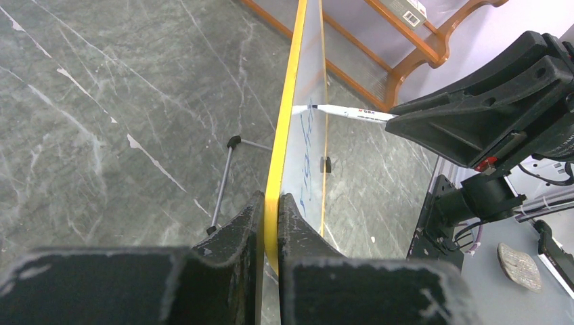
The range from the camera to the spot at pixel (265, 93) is 20 inches.
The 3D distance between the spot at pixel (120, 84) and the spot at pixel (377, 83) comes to 22 inches.
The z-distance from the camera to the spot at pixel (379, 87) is 27 inches.
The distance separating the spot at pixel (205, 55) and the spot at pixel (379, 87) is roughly 16 inches.
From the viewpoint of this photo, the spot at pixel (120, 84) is 15 inches away.
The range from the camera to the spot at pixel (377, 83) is 28 inches.
